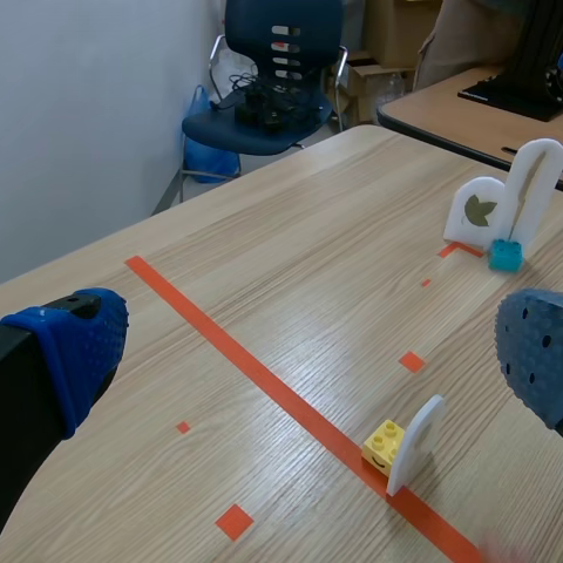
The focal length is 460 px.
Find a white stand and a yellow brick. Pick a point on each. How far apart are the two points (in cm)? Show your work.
White stand: pixel (421, 434), depth ≈ 31.8 cm
Yellow brick: pixel (380, 448), depth ≈ 34.7 cm
Gap in the image plane ≈ 2.9 cm
Depth gap = 34.7 - 31.8 = 2.9 cm
Total distance = sqrt(gap in the image plane^2 + depth gap^2) = sqrt(2.9^2 + 2.9^2) = 4.1 cm
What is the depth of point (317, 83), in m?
1.78
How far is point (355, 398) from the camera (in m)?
0.41
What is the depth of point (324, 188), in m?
0.68
